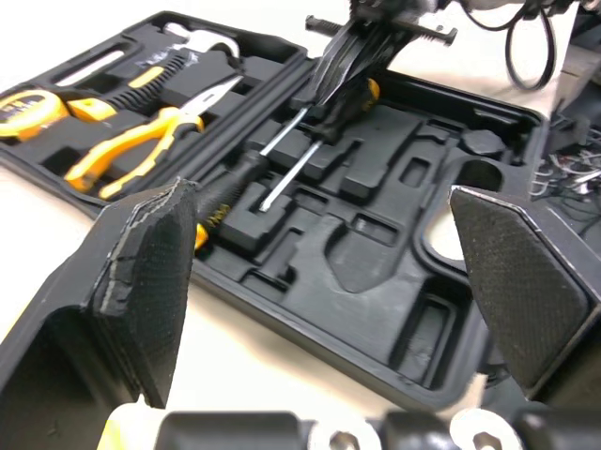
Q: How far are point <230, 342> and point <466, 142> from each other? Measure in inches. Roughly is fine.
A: 8
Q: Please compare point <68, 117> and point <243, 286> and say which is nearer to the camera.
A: point <243, 286>
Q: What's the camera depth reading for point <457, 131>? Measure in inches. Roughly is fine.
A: 11
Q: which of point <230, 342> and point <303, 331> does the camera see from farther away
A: point <230, 342>
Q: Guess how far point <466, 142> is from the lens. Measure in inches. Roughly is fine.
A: 10
